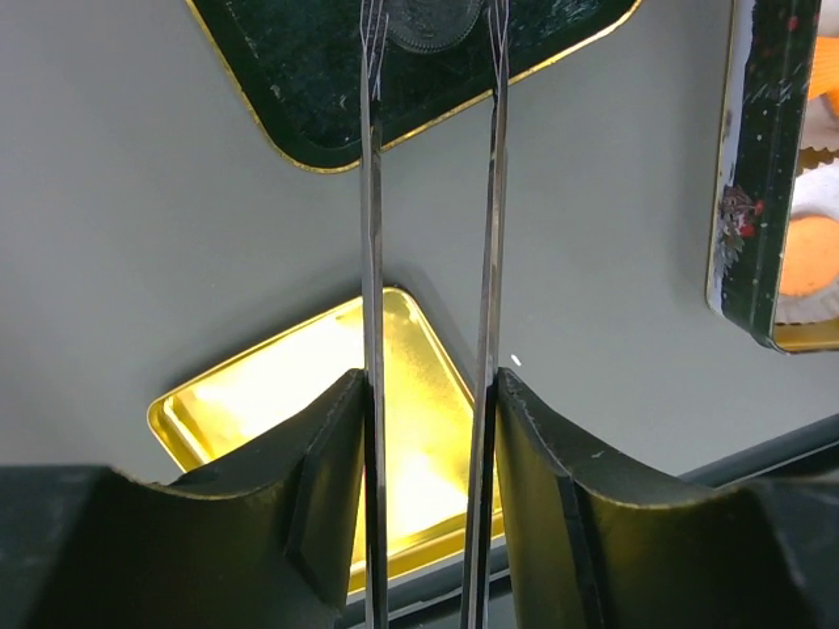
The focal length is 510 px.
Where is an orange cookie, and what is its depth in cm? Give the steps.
Pixel: (810, 252)
Edge pixels: (809, 216), (809, 294)
Span in the image = 294 − 216 = 78 px
Actual span ≈ 4.0 cm
Depth = focal length × actual span ÷ span in the image = 510 × 4.0 ÷ 78 = 26.2 cm
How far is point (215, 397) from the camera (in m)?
0.302
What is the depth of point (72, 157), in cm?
25.6
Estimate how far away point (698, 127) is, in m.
0.245
